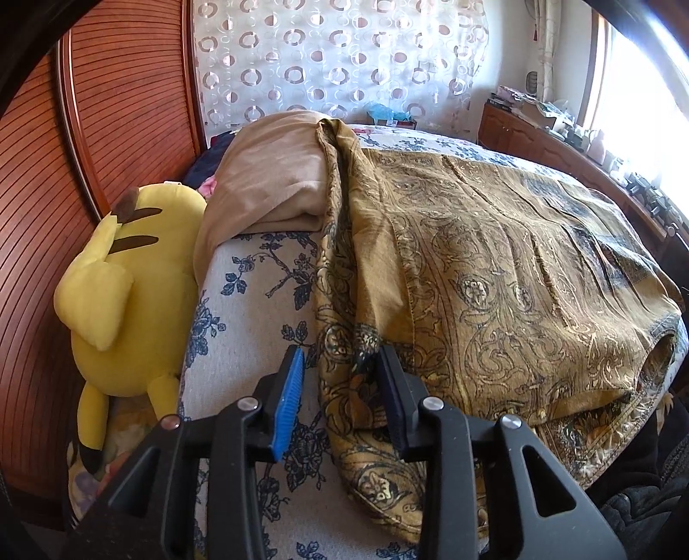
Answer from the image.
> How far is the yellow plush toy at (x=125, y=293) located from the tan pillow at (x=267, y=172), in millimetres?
223
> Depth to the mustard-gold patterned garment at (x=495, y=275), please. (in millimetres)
142
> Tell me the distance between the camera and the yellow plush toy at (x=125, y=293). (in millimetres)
234
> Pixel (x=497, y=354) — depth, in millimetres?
112
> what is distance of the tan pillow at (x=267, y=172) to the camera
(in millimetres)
194
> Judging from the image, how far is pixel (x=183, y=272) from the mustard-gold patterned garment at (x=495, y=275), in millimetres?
381
